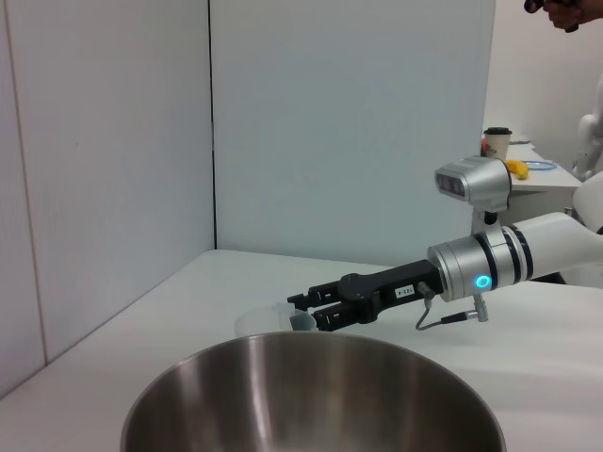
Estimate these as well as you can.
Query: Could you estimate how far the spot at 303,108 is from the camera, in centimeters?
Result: 83.3 centimeters
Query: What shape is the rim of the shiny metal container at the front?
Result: The rim is round.
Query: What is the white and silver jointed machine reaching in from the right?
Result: A robot arm.
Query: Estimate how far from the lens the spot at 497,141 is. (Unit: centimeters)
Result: 188.2 centimeters
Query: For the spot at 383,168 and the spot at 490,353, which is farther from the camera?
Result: the spot at 383,168
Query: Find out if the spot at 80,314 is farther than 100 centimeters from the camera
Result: nope
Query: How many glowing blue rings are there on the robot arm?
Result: There is one glowing blue ring on the robot arm.
